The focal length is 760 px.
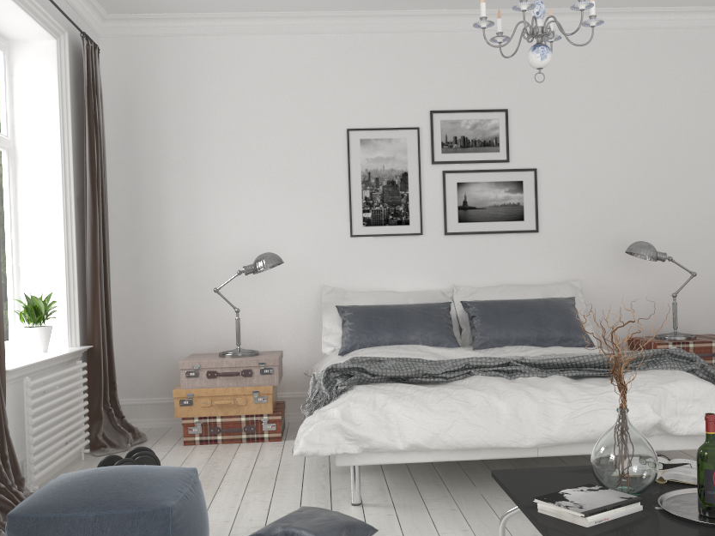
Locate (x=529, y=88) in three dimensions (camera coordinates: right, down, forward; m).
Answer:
(1.30, -1.36, 5.80)

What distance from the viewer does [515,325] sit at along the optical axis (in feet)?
16.7

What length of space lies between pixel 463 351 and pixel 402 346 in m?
0.40

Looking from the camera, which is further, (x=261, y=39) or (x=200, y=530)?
(x=261, y=39)

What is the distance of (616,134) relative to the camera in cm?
583

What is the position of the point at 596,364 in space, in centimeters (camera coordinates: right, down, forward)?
(123, 50, 389)

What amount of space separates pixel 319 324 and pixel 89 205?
72.0 inches

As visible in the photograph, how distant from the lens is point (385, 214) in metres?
5.73

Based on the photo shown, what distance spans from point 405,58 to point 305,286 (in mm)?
1875

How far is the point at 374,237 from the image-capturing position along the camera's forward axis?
18.8ft

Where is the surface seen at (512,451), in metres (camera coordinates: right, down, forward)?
(0.71, 0.84, 3.46)

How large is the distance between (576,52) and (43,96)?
3.81 m

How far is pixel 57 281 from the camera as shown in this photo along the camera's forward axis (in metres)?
4.80

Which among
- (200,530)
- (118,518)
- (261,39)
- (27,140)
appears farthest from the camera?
(261,39)

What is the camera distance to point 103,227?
5136 millimetres

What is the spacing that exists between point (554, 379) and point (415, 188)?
2.42m

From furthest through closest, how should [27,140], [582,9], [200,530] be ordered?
[27,140]
[582,9]
[200,530]

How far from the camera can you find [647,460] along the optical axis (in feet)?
7.85

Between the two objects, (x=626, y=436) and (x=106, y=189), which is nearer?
(x=626, y=436)

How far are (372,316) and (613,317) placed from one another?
196 centimetres

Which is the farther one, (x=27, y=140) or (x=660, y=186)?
(x=660, y=186)

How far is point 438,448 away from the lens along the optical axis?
3.37 m

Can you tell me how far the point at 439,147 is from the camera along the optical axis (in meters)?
5.76
